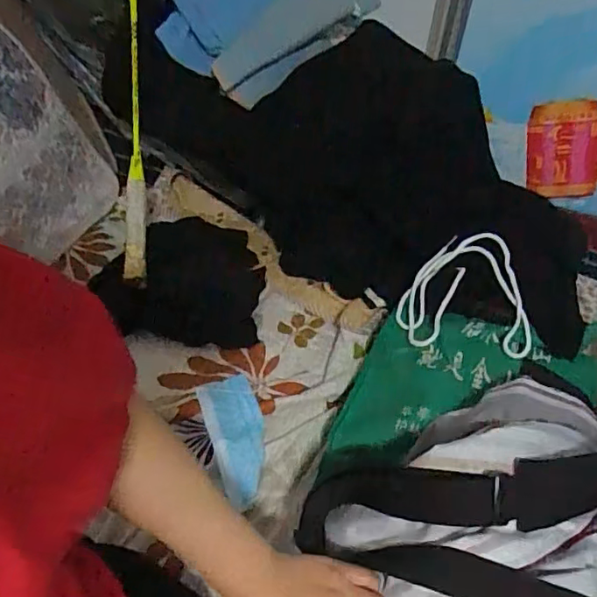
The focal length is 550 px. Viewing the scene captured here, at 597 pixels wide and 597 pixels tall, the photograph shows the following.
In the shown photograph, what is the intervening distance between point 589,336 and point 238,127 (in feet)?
2.036

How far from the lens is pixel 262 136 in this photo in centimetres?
93.2

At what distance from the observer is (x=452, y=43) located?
119.0 cm

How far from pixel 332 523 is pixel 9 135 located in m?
0.757

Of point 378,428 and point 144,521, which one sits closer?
point 144,521

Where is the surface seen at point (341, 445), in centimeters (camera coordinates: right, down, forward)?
(4.9, 16.5, 61.3)

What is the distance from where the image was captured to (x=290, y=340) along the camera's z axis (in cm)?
79.9

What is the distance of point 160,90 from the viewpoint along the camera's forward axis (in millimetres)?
913

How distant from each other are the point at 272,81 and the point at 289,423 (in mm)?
513

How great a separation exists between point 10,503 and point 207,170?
848 mm

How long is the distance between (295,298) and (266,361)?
134mm

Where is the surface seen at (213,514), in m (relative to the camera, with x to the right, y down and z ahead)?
(-0.066, 0.168, 0.427)

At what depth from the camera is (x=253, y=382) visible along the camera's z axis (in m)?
0.740

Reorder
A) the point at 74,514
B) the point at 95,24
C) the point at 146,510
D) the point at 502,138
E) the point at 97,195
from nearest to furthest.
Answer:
1. the point at 74,514
2. the point at 146,510
3. the point at 95,24
4. the point at 97,195
5. the point at 502,138

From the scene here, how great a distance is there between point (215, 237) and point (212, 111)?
0.200 meters

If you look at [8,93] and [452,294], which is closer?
[452,294]

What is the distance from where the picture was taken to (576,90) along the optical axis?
112.0 cm

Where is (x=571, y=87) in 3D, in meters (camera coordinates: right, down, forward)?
(0.556, -0.428, 1.119)

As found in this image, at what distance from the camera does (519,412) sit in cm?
55.4

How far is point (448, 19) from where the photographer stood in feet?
3.793

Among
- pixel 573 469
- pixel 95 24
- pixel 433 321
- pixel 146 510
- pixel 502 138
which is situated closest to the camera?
pixel 146 510

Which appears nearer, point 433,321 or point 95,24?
point 433,321

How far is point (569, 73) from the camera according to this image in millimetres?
1102
